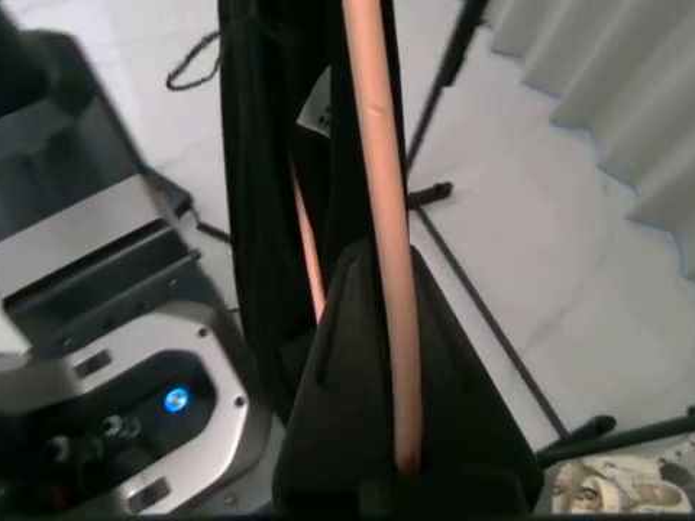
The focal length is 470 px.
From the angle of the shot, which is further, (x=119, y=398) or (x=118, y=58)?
(x=118, y=58)

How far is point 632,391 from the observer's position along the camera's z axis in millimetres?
1167

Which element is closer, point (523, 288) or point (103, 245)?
point (103, 245)

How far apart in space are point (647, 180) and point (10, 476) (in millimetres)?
1667

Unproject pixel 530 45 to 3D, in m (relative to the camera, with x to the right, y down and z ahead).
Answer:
(0.642, -0.754, 1.646)

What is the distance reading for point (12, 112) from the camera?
409 mm

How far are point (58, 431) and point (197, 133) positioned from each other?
112.9cm

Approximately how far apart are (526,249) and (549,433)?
19.40 inches

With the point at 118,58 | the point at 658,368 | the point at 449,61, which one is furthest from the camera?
the point at 118,58

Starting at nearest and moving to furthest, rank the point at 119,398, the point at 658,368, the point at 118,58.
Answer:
the point at 119,398
the point at 658,368
the point at 118,58

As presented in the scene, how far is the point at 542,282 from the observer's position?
4.196 feet

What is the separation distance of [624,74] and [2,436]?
165.4 centimetres

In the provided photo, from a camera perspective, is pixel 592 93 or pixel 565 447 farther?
pixel 592 93

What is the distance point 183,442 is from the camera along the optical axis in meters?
0.339

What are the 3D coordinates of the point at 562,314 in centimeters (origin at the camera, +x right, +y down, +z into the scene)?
(56.6, 14.3, 124.2)

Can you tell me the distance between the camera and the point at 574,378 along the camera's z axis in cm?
116.1

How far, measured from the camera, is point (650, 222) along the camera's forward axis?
142.5 centimetres

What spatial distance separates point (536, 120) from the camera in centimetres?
156.3

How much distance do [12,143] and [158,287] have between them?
7.52 inches

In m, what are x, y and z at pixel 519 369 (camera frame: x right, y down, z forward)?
(0.417, 0.265, 1.146)

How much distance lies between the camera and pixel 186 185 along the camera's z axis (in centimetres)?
123.9

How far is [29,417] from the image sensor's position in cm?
30.9

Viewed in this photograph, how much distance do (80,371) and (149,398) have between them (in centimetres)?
5.5
